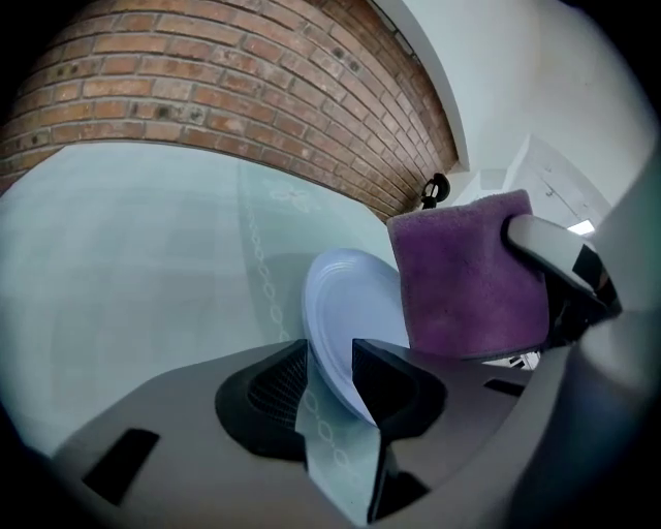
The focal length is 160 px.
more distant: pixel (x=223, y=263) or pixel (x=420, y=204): pixel (x=420, y=204)
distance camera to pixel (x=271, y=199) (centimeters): 29.9
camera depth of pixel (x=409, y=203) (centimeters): 103.3
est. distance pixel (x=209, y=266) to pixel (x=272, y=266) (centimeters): 7.3
